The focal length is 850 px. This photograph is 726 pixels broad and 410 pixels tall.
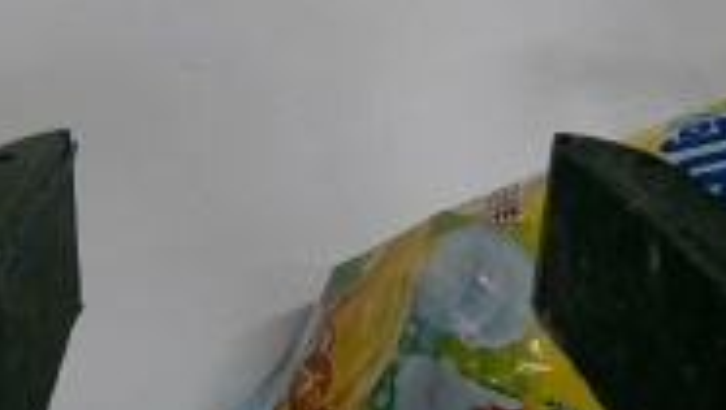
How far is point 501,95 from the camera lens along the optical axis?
34.4cm

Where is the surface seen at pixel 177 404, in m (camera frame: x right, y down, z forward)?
(-0.046, 0.049, 0.205)

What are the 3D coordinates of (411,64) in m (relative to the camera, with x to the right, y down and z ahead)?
(0.016, -0.052, 0.318)

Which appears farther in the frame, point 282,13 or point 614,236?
point 282,13

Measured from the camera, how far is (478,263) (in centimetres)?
18.1

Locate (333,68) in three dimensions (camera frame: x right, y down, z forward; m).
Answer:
(-0.011, -0.047, 0.290)

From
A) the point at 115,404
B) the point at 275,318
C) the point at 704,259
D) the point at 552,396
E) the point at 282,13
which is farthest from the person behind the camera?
the point at 282,13

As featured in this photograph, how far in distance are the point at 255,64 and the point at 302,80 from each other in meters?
0.018

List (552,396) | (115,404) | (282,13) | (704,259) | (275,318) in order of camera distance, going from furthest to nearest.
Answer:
(282,13)
(275,318)
(115,404)
(552,396)
(704,259)

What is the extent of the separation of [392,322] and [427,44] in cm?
16.7

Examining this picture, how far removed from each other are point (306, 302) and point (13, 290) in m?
0.170

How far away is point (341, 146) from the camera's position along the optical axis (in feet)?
0.909

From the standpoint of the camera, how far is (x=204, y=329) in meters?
0.218

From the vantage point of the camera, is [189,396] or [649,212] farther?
[189,396]

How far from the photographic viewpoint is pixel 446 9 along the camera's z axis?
0.345 metres

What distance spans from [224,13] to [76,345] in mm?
123

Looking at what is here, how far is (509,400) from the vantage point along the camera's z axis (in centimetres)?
16.3

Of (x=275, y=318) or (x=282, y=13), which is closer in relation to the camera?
(x=275, y=318)

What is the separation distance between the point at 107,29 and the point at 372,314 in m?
0.116

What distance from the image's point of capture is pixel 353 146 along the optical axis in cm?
28.1

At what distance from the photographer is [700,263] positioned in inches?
3.15

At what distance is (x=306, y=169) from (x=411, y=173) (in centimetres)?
4.5

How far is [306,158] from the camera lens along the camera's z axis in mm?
265
